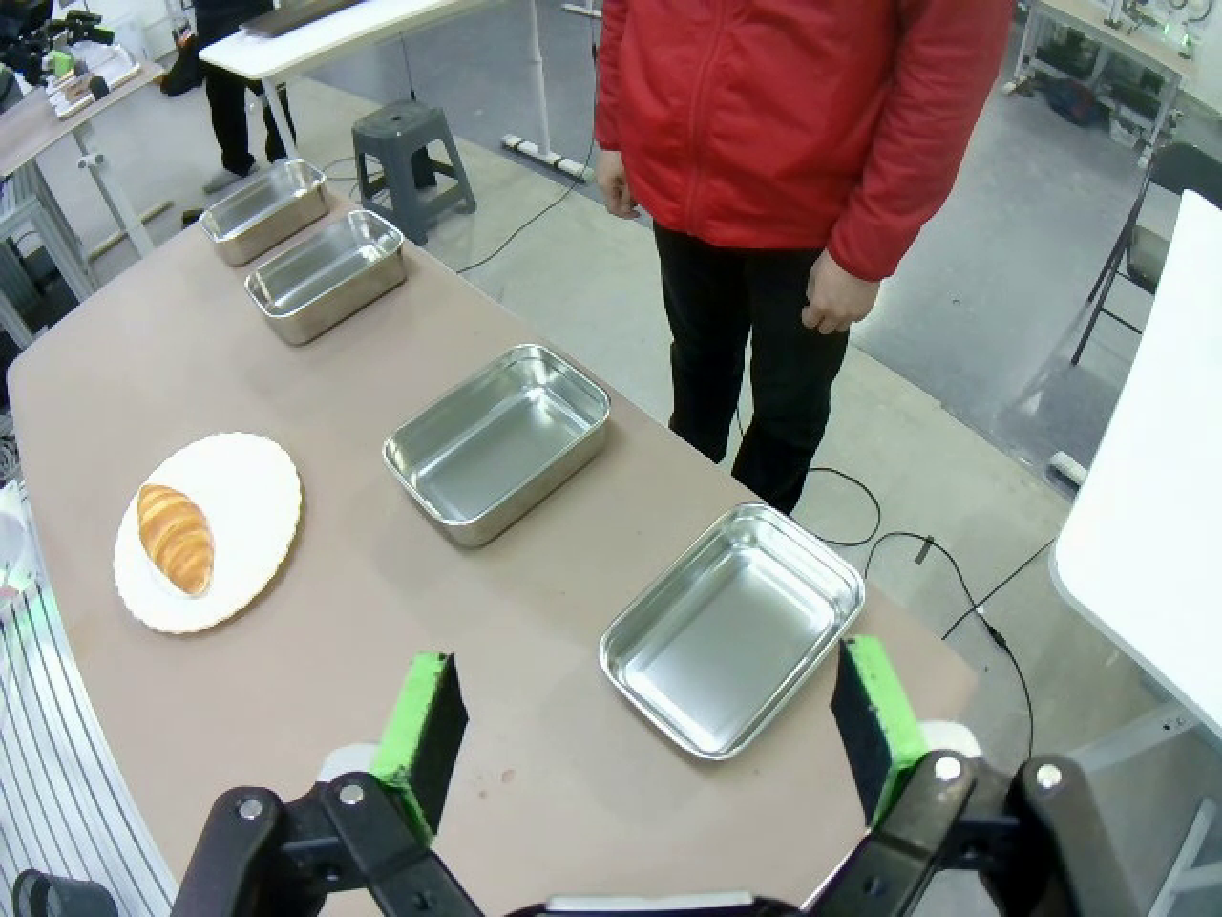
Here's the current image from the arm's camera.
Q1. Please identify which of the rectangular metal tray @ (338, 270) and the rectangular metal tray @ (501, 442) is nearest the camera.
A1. the rectangular metal tray @ (501, 442)

